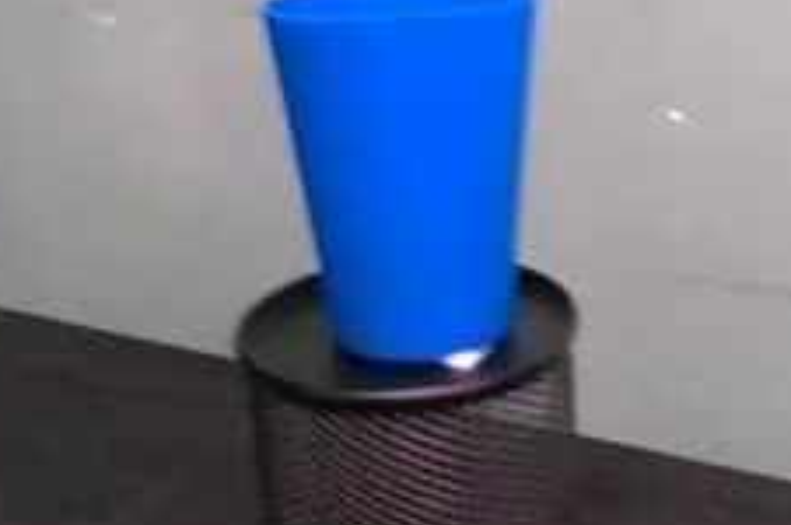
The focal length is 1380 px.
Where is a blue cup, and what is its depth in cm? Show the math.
Pixel: (400, 68)
Edge pixels: (299, 168), (519, 168)
Span in pixels = 519 − 299 = 220 px
Physical span ≈ 5.0 cm
Depth = focal length × physical span ÷ span in pixels = 1380 × 5.0 ÷ 220 = 31.4 cm
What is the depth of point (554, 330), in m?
0.332
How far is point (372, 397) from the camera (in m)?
0.304
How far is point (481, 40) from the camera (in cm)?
29.3
